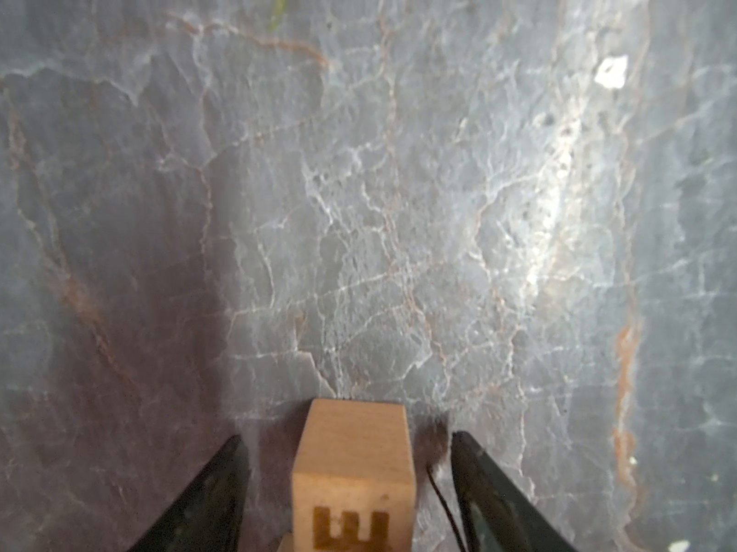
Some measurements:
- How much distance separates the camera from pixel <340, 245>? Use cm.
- 9 centimeters
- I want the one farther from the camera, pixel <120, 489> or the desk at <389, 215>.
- pixel <120, 489>
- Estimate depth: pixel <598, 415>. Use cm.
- 10 centimeters
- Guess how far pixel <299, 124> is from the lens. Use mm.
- 81 millimeters
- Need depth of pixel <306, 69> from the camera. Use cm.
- 8 centimeters
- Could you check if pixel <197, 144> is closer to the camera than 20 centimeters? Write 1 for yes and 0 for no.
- 1
